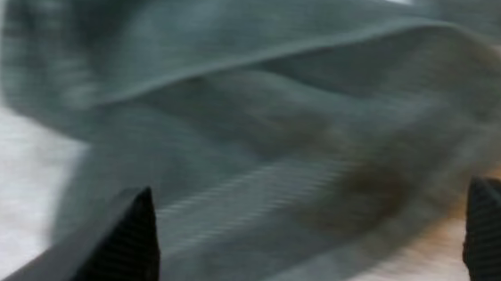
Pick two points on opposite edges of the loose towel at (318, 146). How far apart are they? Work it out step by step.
Physical size ≈ 28.5 cm
Edges: (12, 109), (491, 167)
Size in the image = √((491 − 12)² + (167 − 109)²) = 482 px
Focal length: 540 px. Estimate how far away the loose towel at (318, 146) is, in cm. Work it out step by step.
Depth = focal length × physical size ÷ size in the image = 540 × 28.5 ÷ 482 = 31.9 cm
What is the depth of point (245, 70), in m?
0.32
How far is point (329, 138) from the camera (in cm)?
30.6
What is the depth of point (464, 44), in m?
0.30
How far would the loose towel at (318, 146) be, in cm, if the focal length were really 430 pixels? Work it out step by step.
Depth = focal length × physical size ÷ size in the image = 430 × 28.5 ÷ 482 = 25.4 cm
